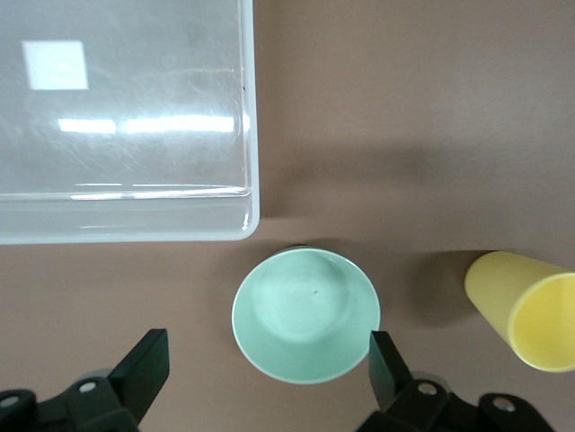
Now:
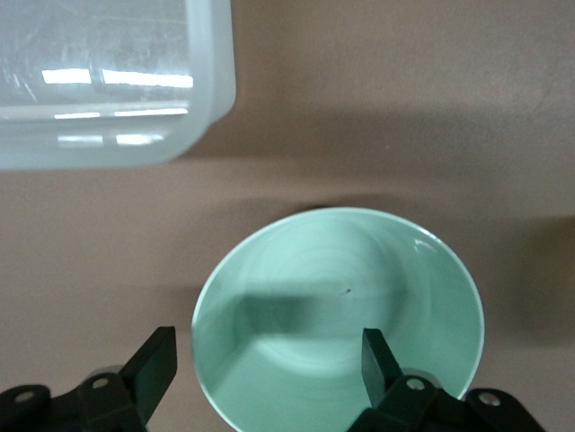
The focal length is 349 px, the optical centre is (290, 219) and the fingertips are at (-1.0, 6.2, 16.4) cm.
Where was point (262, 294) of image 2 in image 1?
[266, 295]
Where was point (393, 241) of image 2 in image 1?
[340, 265]
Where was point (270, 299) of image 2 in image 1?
[271, 298]
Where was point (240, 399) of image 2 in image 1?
[258, 353]
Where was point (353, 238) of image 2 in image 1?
[318, 262]
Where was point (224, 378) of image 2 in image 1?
[249, 341]
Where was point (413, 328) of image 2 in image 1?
[352, 313]
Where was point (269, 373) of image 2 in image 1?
[272, 340]
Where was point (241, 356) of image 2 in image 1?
[257, 331]
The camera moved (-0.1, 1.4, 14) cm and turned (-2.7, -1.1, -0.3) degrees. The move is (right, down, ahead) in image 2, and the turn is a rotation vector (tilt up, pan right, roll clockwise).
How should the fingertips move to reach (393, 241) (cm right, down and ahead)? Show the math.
In image 1: (340, 265)
Lens distortion: small
Without the rotation = (340, 265) rotated by (2.7, 1.1, 0.3) degrees = (346, 249)
Parallax in x = 346 − 393 = -47 px
Pixels from centre = 346 − 290 = 56 px
Depth = (focal length × move right − pixels from centre × move ahead) ÷ parallax = (349 × (-0.1) − 56 × 14) ÷ (-47) = (-34.9 − 784) ÷ (-47) = -818.9 ÷ (-47) = 17.4 cm
Right of the camera = (x − centre x) × depth ÷ focal length = (393 − 290) × 17.4 ÷ 349 = 5.1 cm
Down from the camera = (y − centre y) × depth ÷ focal length = (241 − 219) × 17.4 ÷ 349 = 1.1 cm
Offset = (right, down, depth) − fingertips = (5.1, 1.1, 17.4) − (-1.0, 6.2, 16.4) = (6.1, -5.1, 1.0) cm
Between the fingers? no
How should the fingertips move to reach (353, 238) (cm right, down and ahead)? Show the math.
In image 1: (318, 262)
Lens distortion: small
Without the rotation = (318, 262) rotated by (2.7, 1.1, 0.3) degrees = (324, 246)
Parallax in x = 324 − 353 = -29 px
Pixels from centre = 324 − 290 = 34 px
Depth = (focal length × move right − pixels from centre × move ahead) ÷ parallax = (349 × (-0.1) − 34 × 14) ÷ (-29) = (-34.9 − 476) ÷ (-29) = -510.9 ÷ (-29) = 17.6 cm
Right of the camera = (x − centre x) × depth ÷ focal length = (353 − 290) × 17.6 ÷ 349 = 3.2 cm
Down from the camera = (y − centre y) × depth ÷ focal length = (238 − 219) × 17.6 ÷ 349 = 1.0 cm
Offset = (right, down, depth) − fingertips = (3.2, 1.0, 17.6) − (-1.0, 6.2, 16.4) = (4.2, -5.2, 1.2) cm
Between the fingers? no
